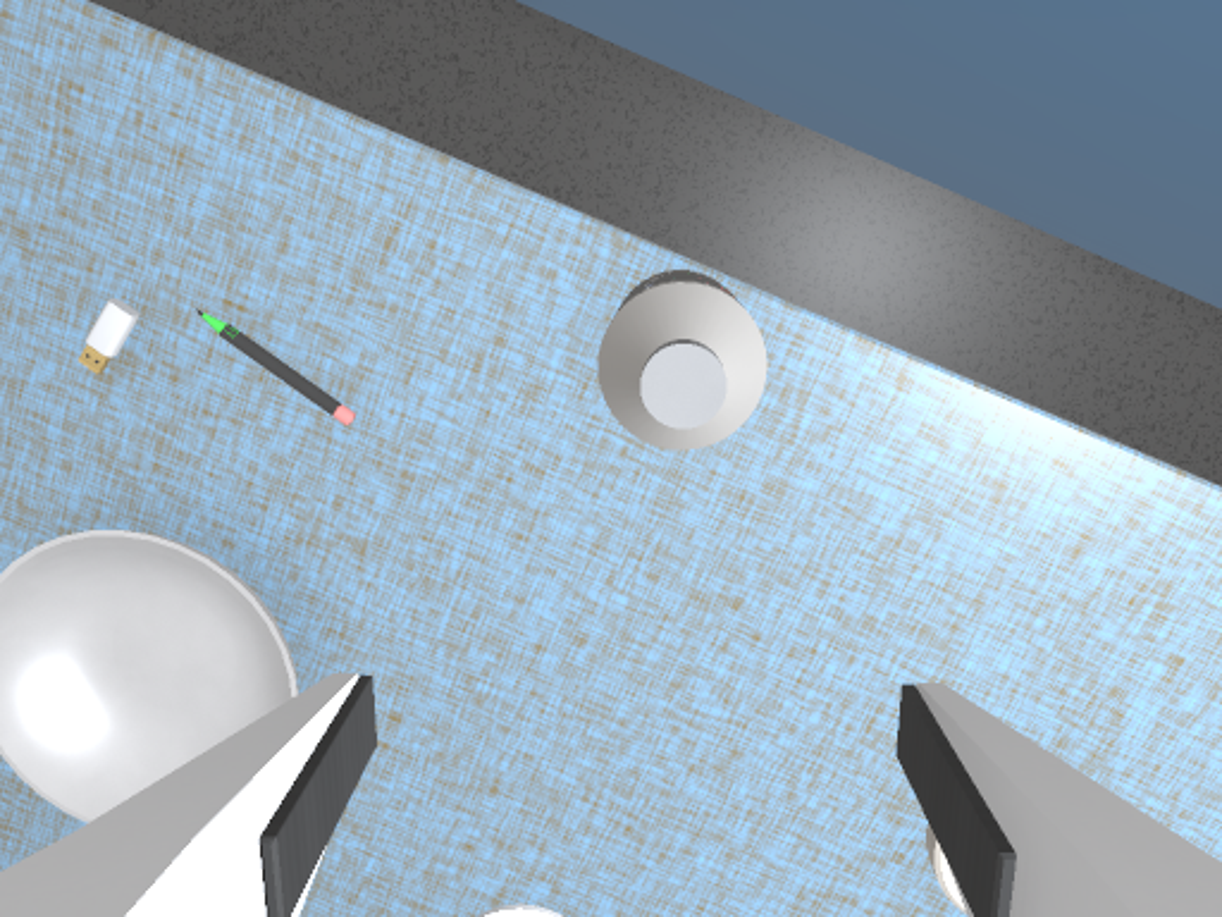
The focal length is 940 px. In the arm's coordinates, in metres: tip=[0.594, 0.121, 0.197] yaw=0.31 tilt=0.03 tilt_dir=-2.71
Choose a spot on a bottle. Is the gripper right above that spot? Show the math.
Bottle: pixel (681, 366)
Where the gripper would land: (656, 411)
Offset right in the picture ≈ 0.009 m
Offset up in the picture ≈ 0.019 m
Picture right, in the arm's axes = (cos(yaw), sin(yaw)) = (cos(0.31), sin(0.31)) = (0.952, 0.305)
Picture up, in the arm's axes = (-sin(yaw), cos(yaw)) = (-0.305, 0.952)
Move = offset right × picture right + offset up × picture up = 0.009 × (0.952, 0.305) + 0.019 × (-0.305, 0.952) = (0.003, 0.021) m
New position = tip + move = (0.594, 0.121) + (0.003, 0.021) = (0.597, 0.142) m
Distance to move = √(0.003² + 0.021²) = 0.021 m
Lined up (within 0.02 m)? 0.021 ≥ 0.02, so no
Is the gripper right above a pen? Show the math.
Pen: pixel (280, 368)
Where the gripper would land: (656, 411)
Offset right in the picture ≈ -0.190 m
Offset up in the picture ≈ -0.004 m
Picture right, in the arm's axes = (cos(yaw), sin(yaw)) = (cos(0.31), sin(0.31)) = (0.952, 0.305)
Picture up, in the arm's axes = (-sin(yaw), cos(yaw)) = (-0.305, 0.952)
Move = offset right × picture right + offset up × picture up = -0.190 × (0.952, 0.305) + (-0.004) × (-0.305, 0.952) = (-0.180, -0.062) m
New position = tip + move = (0.594, 0.121) + (-0.180, -0.062) = (0.414, 0.059) m
Distance to move = √((-0.180)² + (-0.062)²) = 0.190 m
Lined up (within 0.02 m)? 0.190 ≥ 0.02, so no
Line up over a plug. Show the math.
Plug: pixel (108, 335)
Where the gripper would land: (656, 411)
Offset right in the picture ≈ -0.275 m
Offset up in the picture ≈ 0.013 m
Picture right, in the arm's axes = (cos(yaw), sin(yaw)) = (cos(0.31), sin(0.31)) = (0.952, 0.305)
Picture up, in the arm's axes = (-sin(yaw), cos(yaw)) = (-0.305, 0.952)
Move = offset right × picture right + offset up × picture up = -0.275 × (0.952, 0.305) + 0.013 × (-0.305, 0.952) = (-0.266, -0.071) m
New position = tip + move = (0.594, 0.121) + (-0.266, -0.071) = (0.328, 0.050) m
Distance to move = √((-0.266)² + (-0.071)²) = 0.275 m
Lined up to begin with (within 0.02 m)? 0.275 ≥ 0.02, so no
